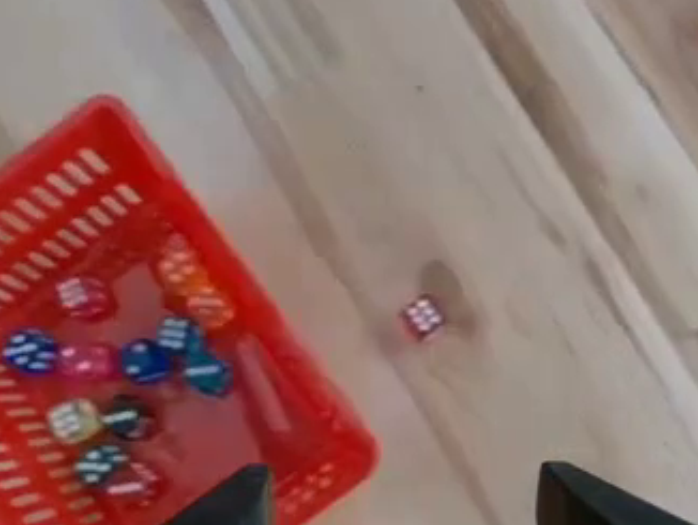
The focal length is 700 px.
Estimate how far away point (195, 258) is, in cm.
26.2
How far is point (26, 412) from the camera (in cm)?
26.7
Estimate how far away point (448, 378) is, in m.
0.268
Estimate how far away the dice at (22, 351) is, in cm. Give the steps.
Physical size ≈ 1.9 cm
Opposite edges: (3, 351), (56, 351)
Size in pixels = 56 - 3 = 53 px
Depth = focal length × physical size / size in pixels = 700 × 1.9 / 53 = 25.1 cm
